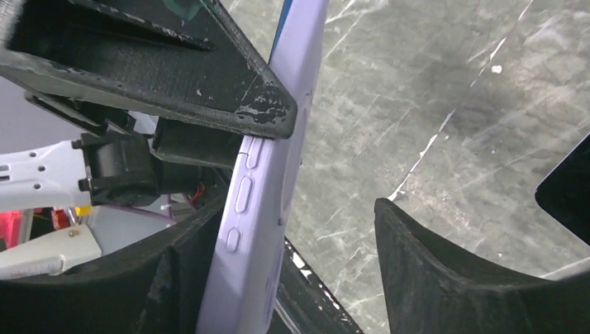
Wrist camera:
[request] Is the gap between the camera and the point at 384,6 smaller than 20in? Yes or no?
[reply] yes
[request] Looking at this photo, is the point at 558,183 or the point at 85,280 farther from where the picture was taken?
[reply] point at 558,183
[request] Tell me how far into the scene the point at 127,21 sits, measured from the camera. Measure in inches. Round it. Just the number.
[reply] 4
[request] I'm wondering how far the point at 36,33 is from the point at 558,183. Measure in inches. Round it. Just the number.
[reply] 11
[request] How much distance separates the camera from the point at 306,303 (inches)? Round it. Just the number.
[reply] 15
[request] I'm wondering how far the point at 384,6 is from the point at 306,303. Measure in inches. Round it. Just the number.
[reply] 12
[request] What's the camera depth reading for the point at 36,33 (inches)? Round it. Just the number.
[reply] 4
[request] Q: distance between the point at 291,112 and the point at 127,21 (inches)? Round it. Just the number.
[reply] 2
